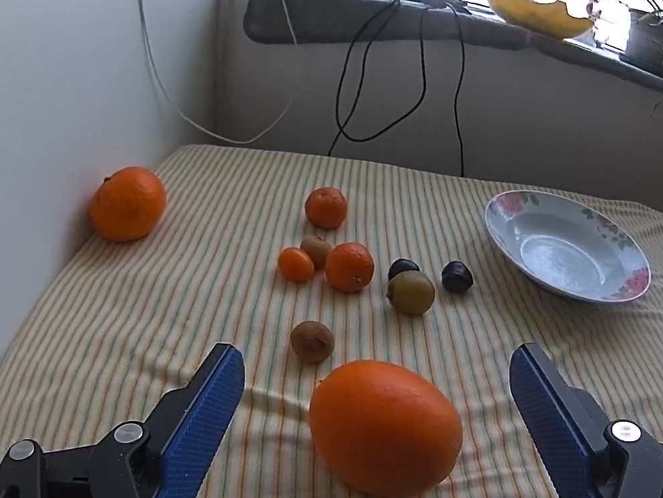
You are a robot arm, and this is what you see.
| the fuzzy brown oval fruit at (x=312, y=341) width across | 27mm. |
| farther of the striped cloth at (x=123, y=326) and the flowered bowl at (x=569, y=248) | The flowered bowl. |
| depth of the fuzzy brown oval fruit at (x=312, y=341) | 238mm. |
